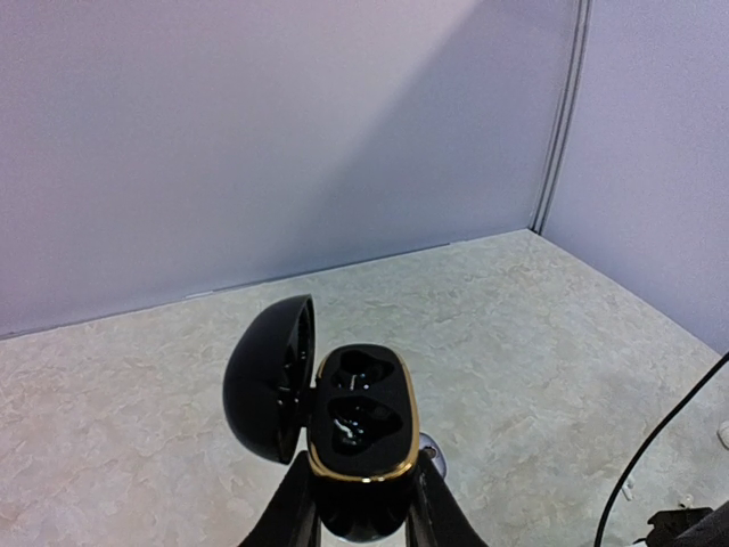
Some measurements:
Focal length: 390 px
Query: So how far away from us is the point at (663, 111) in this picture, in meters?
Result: Around 0.580 m.
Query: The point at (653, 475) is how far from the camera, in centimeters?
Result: Depth: 31.5 cm.
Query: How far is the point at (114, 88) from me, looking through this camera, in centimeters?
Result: It's 37.3 cm away.
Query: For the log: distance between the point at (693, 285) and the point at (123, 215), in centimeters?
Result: Around 101.3 cm, point to point.
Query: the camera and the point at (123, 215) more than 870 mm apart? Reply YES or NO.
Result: NO
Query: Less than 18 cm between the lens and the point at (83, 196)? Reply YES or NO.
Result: NO
